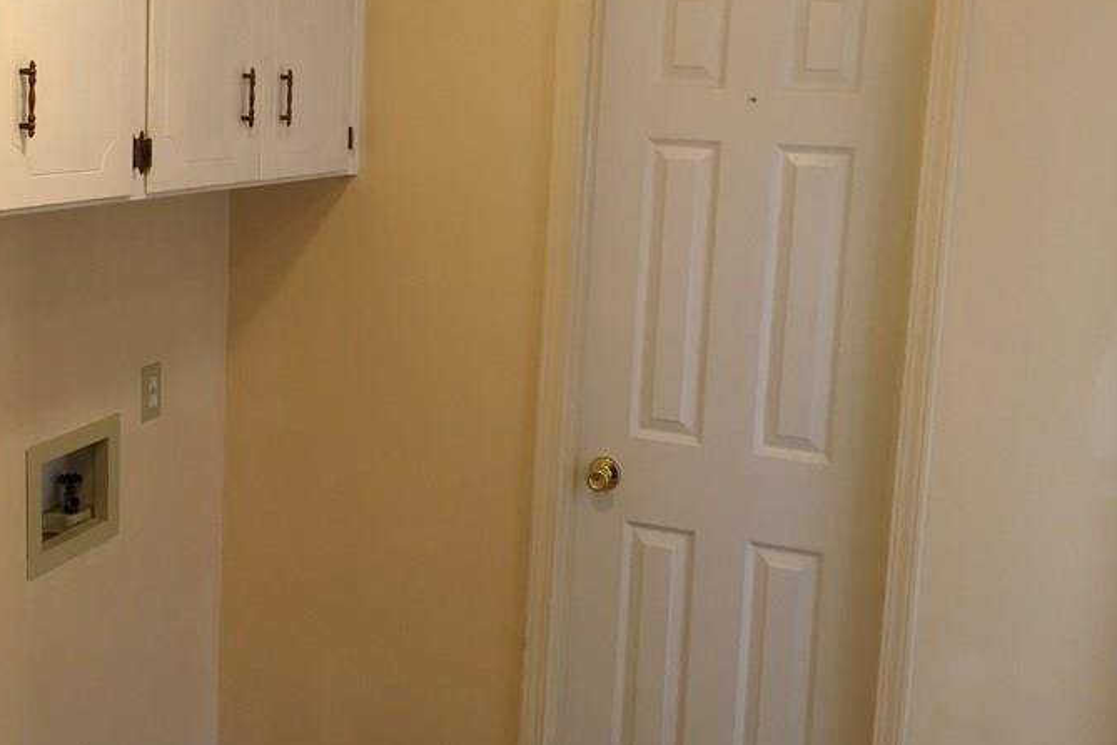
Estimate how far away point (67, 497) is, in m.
2.702
